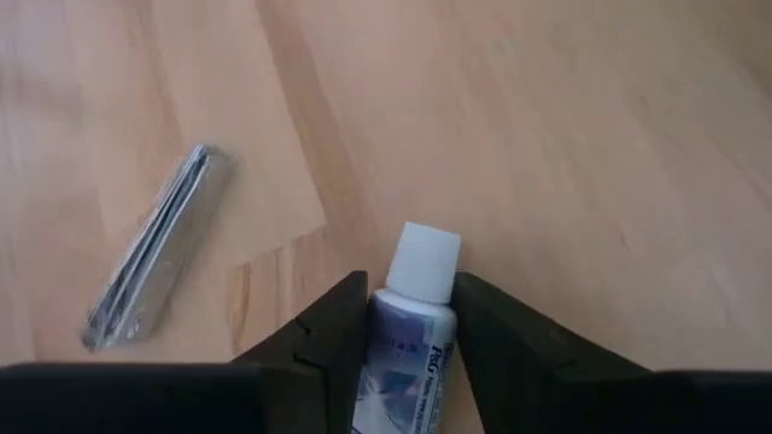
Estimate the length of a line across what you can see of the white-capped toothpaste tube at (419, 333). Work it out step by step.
Real size ≈ 1.9 cm
Edges: (368, 326), (454, 338)
Apparent size = √((454 − 368)² + (338 − 326)²) = 87 px
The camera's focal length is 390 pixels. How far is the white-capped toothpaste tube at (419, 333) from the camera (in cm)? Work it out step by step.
Depth = focal length × real size / apparent size = 390 × 1.9 / 87 = 8.5 cm
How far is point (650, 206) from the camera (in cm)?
8.4
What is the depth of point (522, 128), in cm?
9.2
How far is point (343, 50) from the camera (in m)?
0.107
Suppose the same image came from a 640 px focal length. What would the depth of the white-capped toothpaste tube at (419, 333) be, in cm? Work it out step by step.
Depth = focal length × real size / apparent size = 640 × 1.9 / 87 = 14.0 cm
